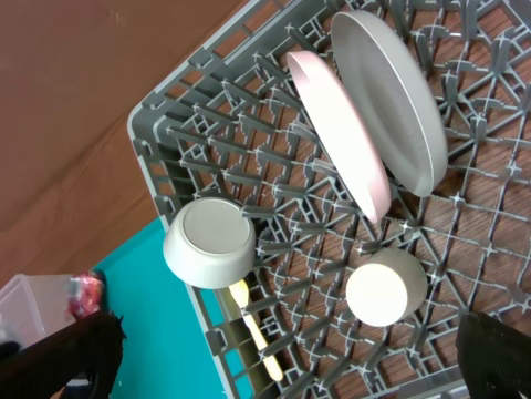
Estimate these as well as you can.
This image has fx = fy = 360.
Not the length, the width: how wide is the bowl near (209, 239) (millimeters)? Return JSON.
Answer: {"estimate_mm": 108}
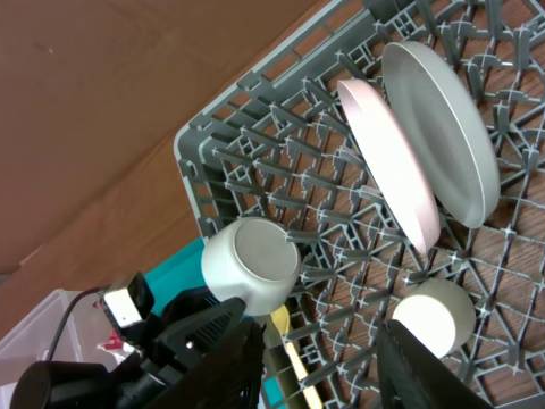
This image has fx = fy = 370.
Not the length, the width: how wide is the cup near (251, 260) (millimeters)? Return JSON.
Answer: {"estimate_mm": 109}
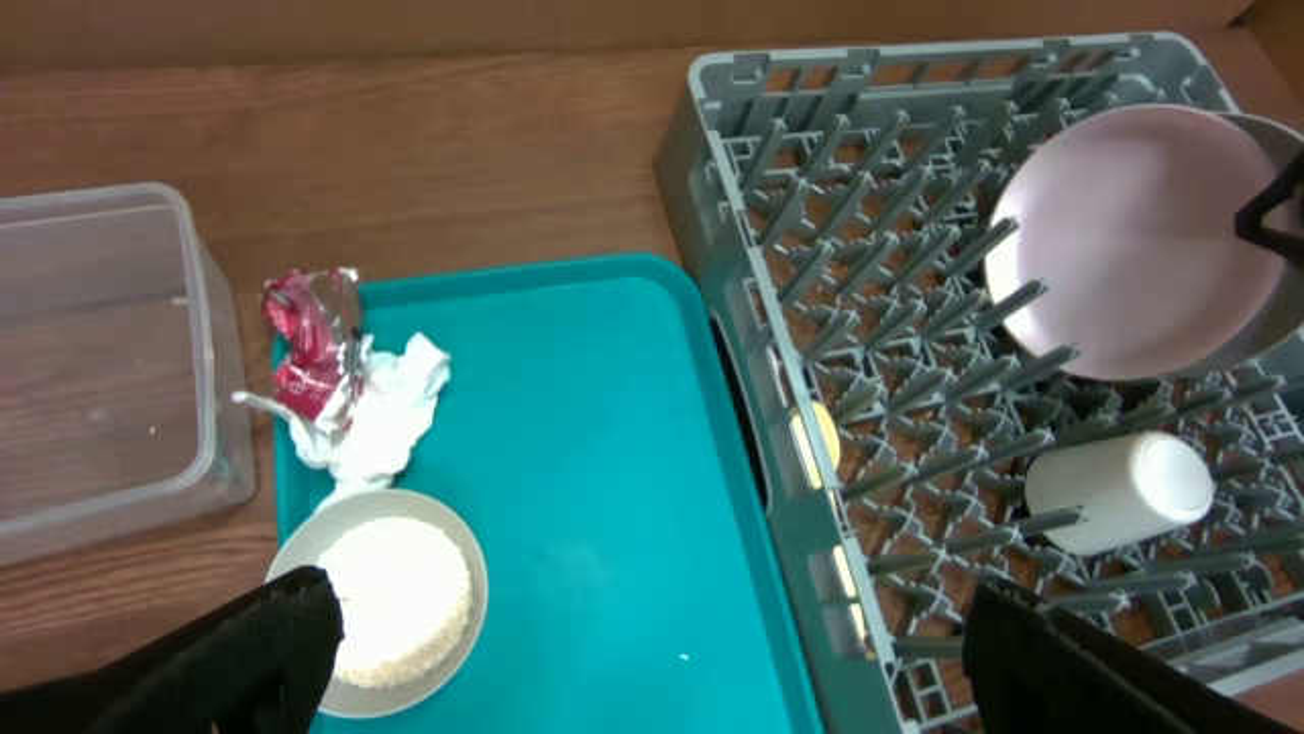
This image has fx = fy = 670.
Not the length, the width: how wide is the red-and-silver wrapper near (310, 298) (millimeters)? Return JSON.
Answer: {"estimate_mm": 44}
